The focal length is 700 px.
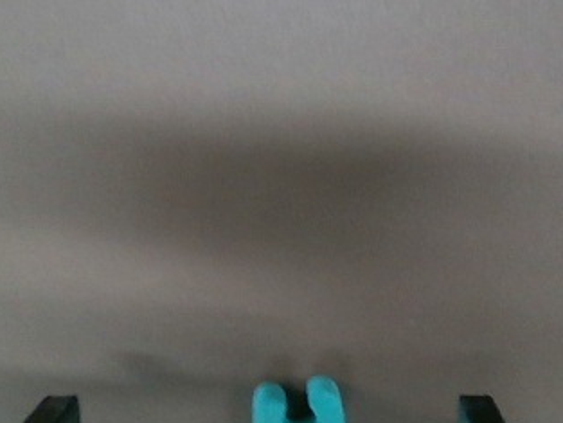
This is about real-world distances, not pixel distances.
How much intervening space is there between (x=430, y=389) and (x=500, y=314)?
0.095ft

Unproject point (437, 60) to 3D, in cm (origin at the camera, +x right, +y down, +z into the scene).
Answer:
(4.0, -3.9, 17.4)

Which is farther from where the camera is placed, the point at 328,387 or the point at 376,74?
the point at 328,387

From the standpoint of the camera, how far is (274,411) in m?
0.195

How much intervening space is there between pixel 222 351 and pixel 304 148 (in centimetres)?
6.0

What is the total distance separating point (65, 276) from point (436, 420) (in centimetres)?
11.0

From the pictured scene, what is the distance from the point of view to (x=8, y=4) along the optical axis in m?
0.170

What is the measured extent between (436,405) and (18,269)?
120 mm

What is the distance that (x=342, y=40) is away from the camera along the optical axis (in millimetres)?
172

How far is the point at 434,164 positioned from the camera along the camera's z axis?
0.594 feet

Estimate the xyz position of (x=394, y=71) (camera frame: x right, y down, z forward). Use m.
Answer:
(0.029, -0.036, 0.175)

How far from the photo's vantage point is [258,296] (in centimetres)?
19.0

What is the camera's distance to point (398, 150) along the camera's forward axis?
180mm

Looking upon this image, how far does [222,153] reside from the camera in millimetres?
180

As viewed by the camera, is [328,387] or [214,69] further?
[328,387]

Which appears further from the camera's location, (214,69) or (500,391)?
(500,391)

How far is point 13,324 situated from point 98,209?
40 mm

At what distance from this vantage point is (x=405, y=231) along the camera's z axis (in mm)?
186

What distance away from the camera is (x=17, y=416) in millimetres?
199

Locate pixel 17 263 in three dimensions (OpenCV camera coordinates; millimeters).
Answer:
(-69, 13, 188)

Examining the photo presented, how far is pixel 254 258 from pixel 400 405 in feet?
0.196
